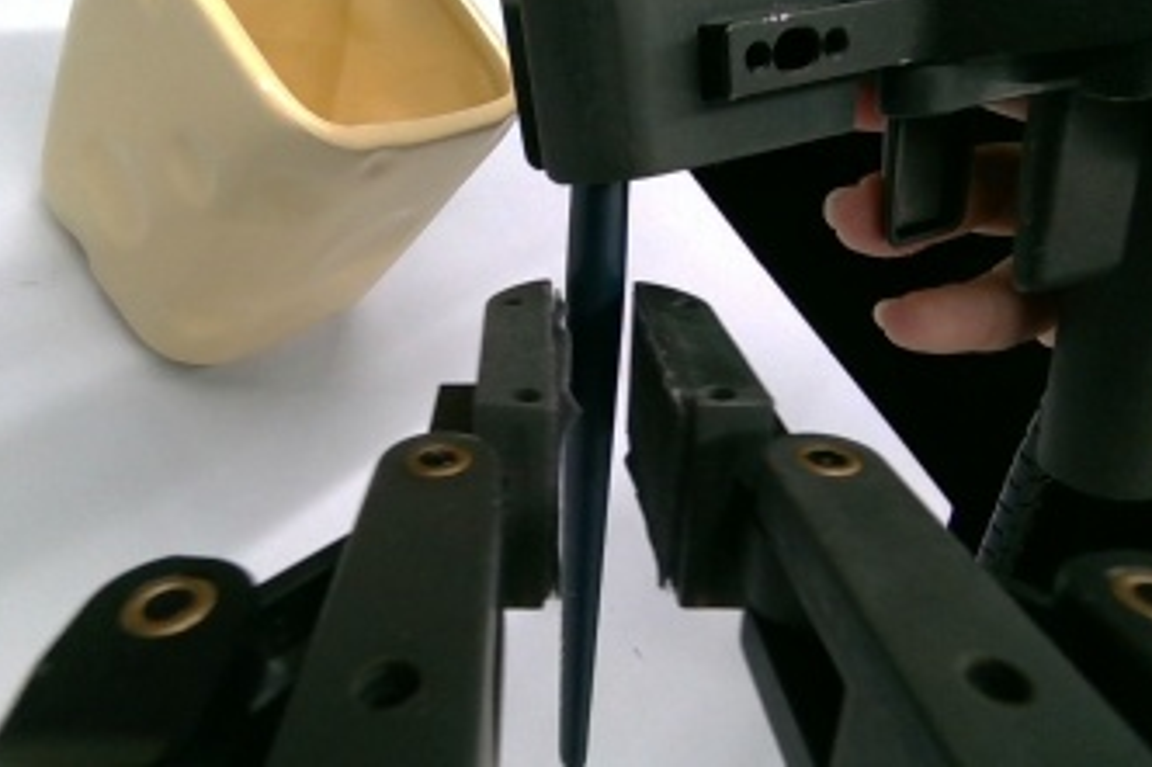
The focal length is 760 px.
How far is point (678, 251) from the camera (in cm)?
43.3
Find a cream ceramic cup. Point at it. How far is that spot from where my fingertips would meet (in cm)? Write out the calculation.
Where the fingertips would meet: at (578, 318), depth ≈ 10.8 cm
Cream ceramic cup: at (282, 112), depth ≈ 14.8 cm
Forward = object depth - fingertip depth = 14.8 - 10.8 = 4.0 cm
Right of the fingertips ≈ -5.6 cm
Down from the fingertips ≈ -4.2 cm
Total distance = √(forward² + right² + down²) = √(4.0² + (-5.6)² + (-4.2)²) = 8.1 cm
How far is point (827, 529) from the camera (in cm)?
6.2
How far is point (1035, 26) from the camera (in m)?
0.09
